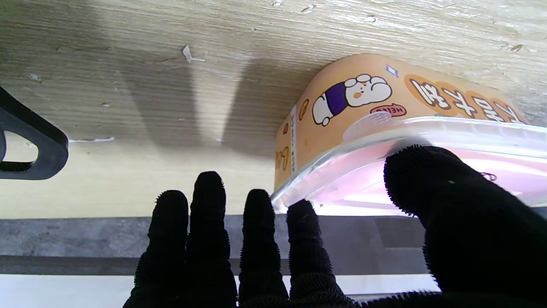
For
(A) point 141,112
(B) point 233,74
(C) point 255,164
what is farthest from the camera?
(C) point 255,164

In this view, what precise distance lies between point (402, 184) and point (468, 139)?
0.038m

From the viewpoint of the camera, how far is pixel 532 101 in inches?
6.32

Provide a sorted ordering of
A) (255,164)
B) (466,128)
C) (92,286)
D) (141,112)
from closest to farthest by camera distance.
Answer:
(466,128) → (141,112) → (255,164) → (92,286)

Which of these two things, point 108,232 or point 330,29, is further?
point 108,232

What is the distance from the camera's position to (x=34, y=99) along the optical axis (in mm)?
130

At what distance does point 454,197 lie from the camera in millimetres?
61

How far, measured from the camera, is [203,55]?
0.112 meters

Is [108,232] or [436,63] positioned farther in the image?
[108,232]

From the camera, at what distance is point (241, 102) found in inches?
5.65

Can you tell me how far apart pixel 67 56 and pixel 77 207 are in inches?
11.25

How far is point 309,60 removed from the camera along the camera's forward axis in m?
0.119

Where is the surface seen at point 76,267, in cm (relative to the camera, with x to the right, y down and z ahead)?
(-26.1, 15.5, 31.8)

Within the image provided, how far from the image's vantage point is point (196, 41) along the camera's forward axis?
0.105 m

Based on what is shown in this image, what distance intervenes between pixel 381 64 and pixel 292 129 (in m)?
0.054

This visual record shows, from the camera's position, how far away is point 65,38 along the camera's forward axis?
100 millimetres

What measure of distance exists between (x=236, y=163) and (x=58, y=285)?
1.011 ft

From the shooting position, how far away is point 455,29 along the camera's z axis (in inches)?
4.21

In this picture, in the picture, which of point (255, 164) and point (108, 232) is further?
point (108, 232)

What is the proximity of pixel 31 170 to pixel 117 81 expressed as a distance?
0.068 meters

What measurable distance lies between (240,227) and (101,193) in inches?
8.01

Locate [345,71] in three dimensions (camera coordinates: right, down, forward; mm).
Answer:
(38, -40, 112)

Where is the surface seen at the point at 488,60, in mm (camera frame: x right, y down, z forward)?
(122, -51, 125)
